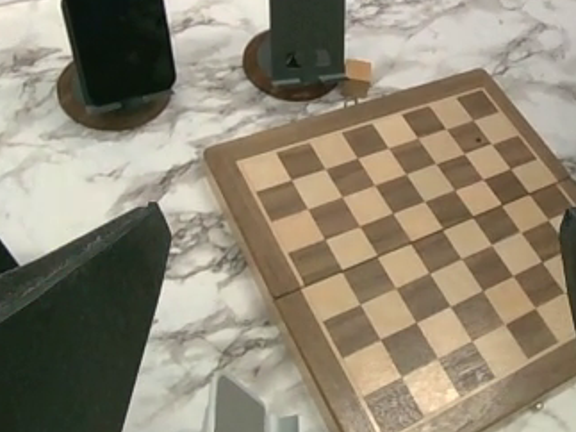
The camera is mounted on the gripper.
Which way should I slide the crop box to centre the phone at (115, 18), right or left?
left
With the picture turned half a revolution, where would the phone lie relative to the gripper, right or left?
right
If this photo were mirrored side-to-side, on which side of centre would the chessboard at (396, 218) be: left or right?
left
